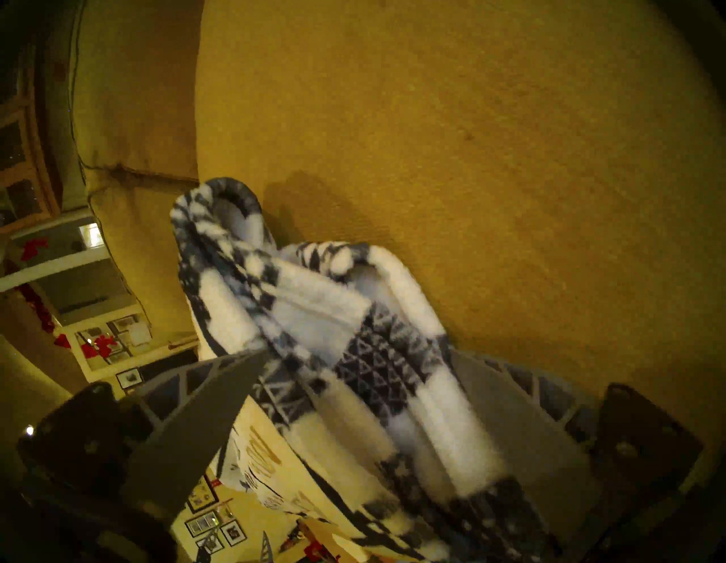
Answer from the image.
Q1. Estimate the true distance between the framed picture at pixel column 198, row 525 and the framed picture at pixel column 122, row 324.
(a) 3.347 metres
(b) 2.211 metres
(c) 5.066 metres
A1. a

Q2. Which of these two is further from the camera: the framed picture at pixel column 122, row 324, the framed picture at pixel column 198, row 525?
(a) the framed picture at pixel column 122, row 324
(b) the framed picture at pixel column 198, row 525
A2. b

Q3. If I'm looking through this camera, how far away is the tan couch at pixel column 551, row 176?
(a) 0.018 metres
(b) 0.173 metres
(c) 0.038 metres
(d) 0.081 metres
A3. d

